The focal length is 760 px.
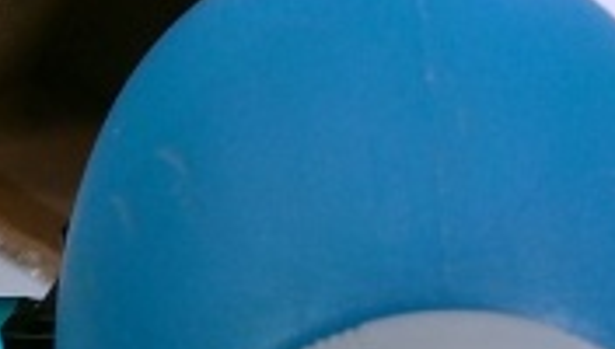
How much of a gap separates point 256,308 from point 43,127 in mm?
172

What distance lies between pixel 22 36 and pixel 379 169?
153 mm

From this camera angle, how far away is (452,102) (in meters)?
0.085

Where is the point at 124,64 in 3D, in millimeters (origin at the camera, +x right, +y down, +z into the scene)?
(-73, -43, 302)

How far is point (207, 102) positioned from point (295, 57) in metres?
0.011

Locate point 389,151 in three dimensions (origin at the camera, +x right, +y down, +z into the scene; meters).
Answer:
(0.009, -0.002, 0.082)

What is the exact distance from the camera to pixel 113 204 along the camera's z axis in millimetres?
88

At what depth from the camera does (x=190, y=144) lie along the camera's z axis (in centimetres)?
8.6

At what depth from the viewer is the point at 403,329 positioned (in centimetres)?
7.4

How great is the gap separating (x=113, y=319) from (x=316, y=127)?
3.2 centimetres

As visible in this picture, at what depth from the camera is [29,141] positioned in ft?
0.694

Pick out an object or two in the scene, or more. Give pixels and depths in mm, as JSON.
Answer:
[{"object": "bottle", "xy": [379, 246], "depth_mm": 80}]

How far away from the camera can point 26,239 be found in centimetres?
15.6

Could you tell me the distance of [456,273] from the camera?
7.9 cm

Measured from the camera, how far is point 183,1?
0.980 feet
